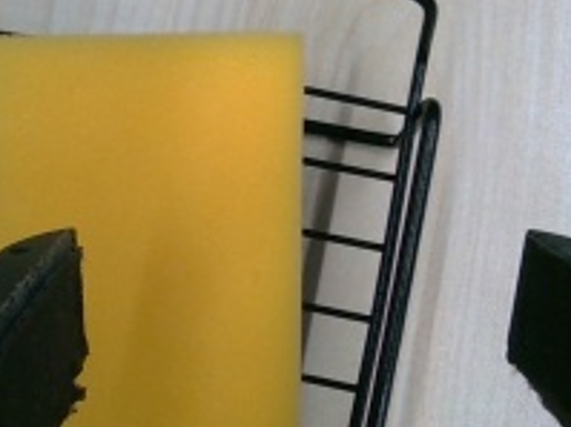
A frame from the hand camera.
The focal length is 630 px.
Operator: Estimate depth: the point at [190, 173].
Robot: approximately 12.3 centimetres
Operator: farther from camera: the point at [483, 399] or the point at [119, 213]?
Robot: the point at [483, 399]
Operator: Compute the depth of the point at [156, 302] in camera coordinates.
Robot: approximately 12.0 centimetres
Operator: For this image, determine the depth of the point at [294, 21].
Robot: approximately 19.6 centimetres
